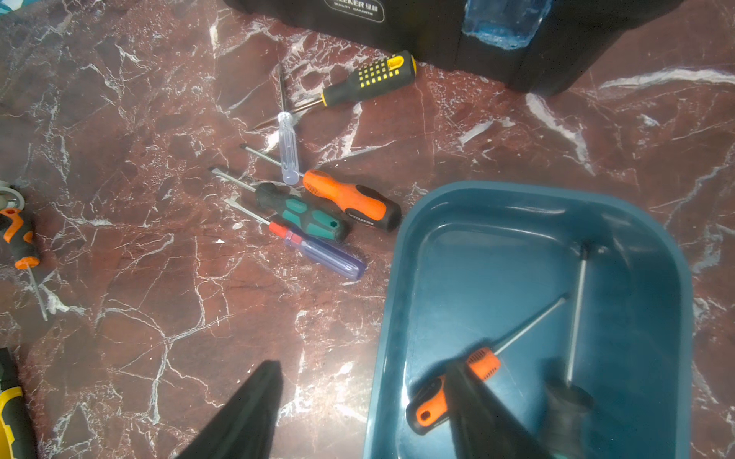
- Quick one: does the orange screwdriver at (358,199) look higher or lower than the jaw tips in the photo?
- Higher.
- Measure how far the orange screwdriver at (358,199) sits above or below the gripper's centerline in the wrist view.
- Up 0.6 cm.
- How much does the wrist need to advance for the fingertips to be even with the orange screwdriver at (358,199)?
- 15.0 cm.
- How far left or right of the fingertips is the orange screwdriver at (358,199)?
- Left 0.5 cm.
